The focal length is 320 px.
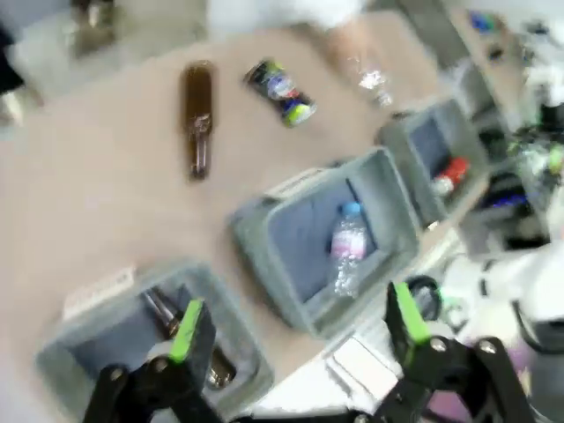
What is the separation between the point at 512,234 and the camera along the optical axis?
1921 mm

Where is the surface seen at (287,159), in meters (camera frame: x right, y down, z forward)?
(0.007, -0.101, 0.556)

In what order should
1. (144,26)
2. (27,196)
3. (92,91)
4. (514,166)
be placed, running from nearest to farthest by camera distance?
(27,196) → (92,91) → (144,26) → (514,166)

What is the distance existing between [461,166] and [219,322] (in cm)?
66.4

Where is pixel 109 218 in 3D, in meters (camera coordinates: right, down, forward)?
(-0.251, 0.004, 0.415)

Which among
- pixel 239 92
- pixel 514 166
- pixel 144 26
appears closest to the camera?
pixel 239 92

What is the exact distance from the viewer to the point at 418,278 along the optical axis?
84.9 cm

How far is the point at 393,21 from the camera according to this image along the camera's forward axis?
77.4 centimetres

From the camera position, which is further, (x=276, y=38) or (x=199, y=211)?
(x=276, y=38)

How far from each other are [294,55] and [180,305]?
0.512 meters

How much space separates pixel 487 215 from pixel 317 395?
176.8 centimetres

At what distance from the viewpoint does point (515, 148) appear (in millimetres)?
1449

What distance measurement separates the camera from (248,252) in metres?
0.453

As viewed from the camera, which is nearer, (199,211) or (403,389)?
(403,389)

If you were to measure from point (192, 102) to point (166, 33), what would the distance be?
51.20 inches

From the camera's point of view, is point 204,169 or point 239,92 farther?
point 239,92

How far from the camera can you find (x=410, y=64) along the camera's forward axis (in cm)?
76.6

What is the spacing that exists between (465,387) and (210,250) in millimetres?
429

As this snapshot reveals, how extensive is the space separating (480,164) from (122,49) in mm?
1593

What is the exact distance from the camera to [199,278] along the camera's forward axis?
1.470 ft

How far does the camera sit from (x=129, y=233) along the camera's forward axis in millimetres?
426

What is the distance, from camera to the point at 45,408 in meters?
0.316

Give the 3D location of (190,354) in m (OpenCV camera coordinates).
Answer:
(-0.033, 0.048, 0.102)
